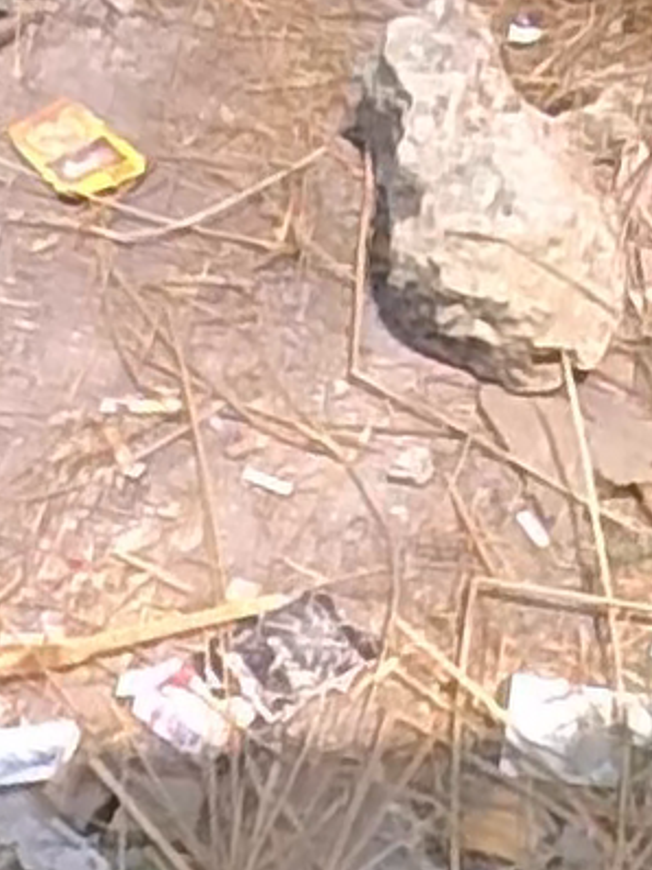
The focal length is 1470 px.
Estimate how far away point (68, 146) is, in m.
1.11
